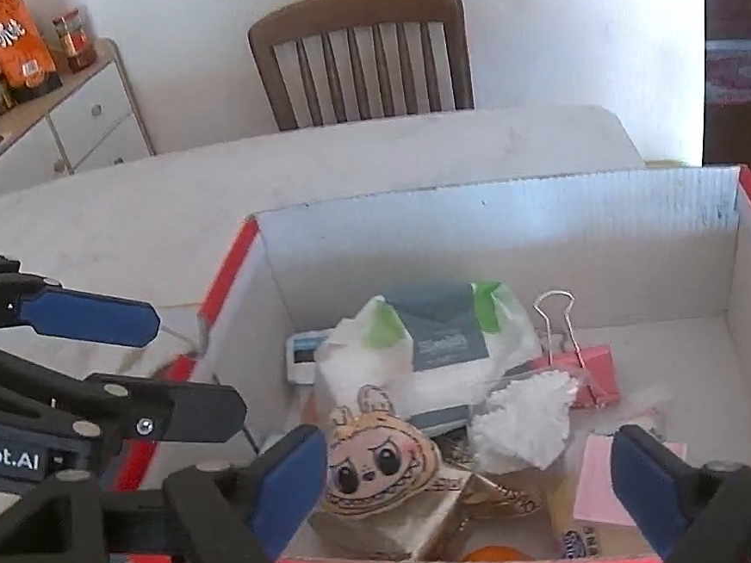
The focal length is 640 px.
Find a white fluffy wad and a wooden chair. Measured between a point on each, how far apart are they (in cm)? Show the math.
White fluffy wad: pixel (520, 419), depth ≈ 28.1 cm
Wooden chair: pixel (361, 58), depth ≈ 125.0 cm
Gap in the image plane ≈ 58.9 cm
Depth gap = 125.0 - 28.1 = 96.9 cm
Total distance = √(gap in the image plane² + depth gap²) = √(58.9² + 96.9²) = 113.4 cm
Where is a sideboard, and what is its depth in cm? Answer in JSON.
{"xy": [55, 114], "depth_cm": 104.2}
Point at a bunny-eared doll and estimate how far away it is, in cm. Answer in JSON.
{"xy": [378, 462], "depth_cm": 25.3}
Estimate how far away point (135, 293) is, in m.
0.51
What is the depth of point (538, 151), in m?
0.58
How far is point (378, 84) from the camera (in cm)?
128.2
